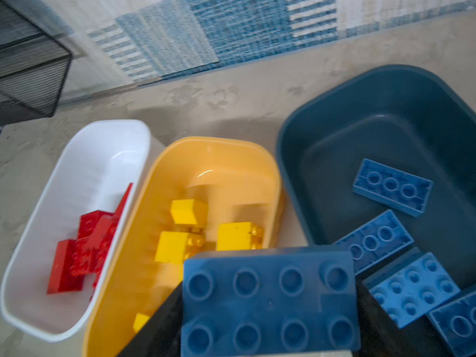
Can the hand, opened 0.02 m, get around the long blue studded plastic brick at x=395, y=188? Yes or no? no
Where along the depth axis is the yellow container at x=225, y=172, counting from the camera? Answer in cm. 30.3
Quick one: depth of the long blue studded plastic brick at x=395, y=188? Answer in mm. 225
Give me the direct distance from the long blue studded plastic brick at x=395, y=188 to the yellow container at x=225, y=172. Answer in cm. 20.3
